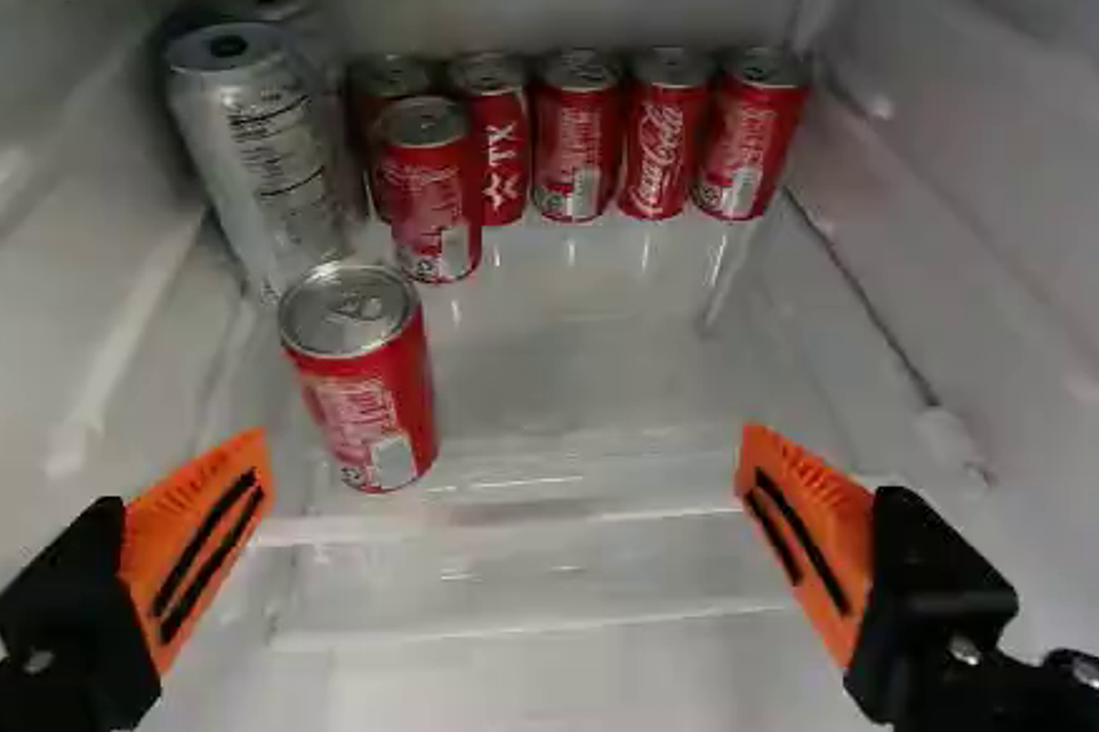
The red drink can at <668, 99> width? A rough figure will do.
~45mm

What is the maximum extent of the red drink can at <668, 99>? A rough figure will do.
~111mm

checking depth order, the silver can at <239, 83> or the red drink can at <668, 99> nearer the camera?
the silver can

